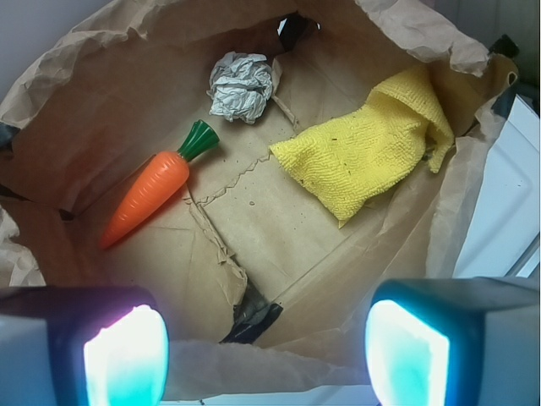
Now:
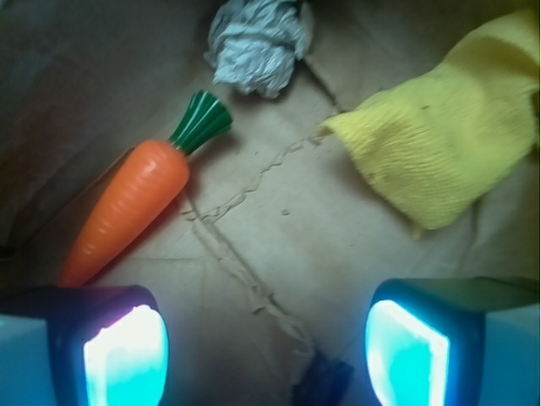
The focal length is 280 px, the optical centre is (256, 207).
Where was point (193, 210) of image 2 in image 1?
[190, 197]
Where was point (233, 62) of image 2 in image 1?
[221, 101]
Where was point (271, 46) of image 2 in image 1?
[247, 91]
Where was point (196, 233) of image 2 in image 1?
[191, 213]
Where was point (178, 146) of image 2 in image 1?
[182, 156]
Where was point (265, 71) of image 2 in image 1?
[243, 107]
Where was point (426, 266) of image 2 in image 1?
[342, 246]
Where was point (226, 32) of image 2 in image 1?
[217, 82]
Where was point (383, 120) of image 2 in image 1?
[302, 147]
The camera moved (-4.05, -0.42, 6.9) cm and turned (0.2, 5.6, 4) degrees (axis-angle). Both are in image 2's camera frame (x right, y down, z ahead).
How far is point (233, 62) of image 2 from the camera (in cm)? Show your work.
Same point in image 1: (221, 101)
Lens distortion: small
With the camera's turn undone = (221, 101) rotated by (-0.2, -5.6, -4) degrees = (185, 104)
Disparity in x = 185 - 233 = -48 px
Pixels from centre = 185 - 256 = -71 px
Depth = (focal length * move right - pixels from centre * move ahead) / disparity = (280 * (-4.05) - (-71) * 6.9) / (-48) = (-1134 - (-489.9)) / (-48) = -644.1 / (-48) = 13.4 cm
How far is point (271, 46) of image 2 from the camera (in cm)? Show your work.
Same point in image 1: (247, 91)
Lens distortion: small
With the camera's turn undone = (247, 91) rotated by (-0.2, -5.6, -4) degrees = (211, 93)
Disparity in x = 211 - 271 = -60 px
Pixels from centre = 211 - 256 = -45 px
Depth = (focal length * move right - pixels from centre * move ahead) / disparity = (280 * (-4.05) - (-45) * 6.9) / (-60) = (-1134 - (-310.5)) / (-60) = -823.5 / (-60) = 13.7 cm
